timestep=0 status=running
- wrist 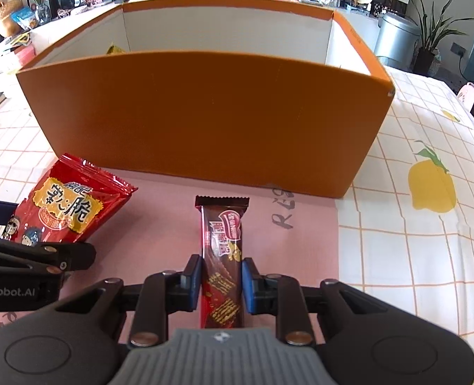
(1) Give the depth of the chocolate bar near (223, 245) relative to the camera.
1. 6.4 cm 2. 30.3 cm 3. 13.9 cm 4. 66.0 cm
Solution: 3
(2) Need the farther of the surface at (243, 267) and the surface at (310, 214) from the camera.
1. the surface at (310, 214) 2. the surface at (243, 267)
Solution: 1
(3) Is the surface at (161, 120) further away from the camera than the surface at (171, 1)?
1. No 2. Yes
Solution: 1
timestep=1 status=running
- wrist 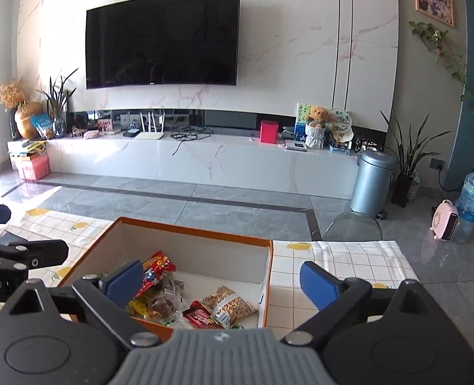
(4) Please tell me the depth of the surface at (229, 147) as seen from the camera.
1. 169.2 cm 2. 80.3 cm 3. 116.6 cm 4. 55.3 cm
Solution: 1
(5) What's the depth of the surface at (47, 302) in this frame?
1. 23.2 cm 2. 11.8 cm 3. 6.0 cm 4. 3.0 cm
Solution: 3
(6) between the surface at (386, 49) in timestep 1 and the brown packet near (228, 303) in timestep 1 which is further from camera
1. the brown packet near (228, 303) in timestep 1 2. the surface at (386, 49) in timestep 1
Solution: 2
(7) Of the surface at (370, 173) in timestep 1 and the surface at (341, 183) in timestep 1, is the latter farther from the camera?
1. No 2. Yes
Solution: 2
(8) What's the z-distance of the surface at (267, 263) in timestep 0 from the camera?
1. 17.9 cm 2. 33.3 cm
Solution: 1
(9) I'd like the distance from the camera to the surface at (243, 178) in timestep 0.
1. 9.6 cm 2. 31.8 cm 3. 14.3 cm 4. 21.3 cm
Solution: 4
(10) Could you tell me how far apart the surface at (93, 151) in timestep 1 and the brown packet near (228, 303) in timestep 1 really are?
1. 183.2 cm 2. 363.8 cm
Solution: 1
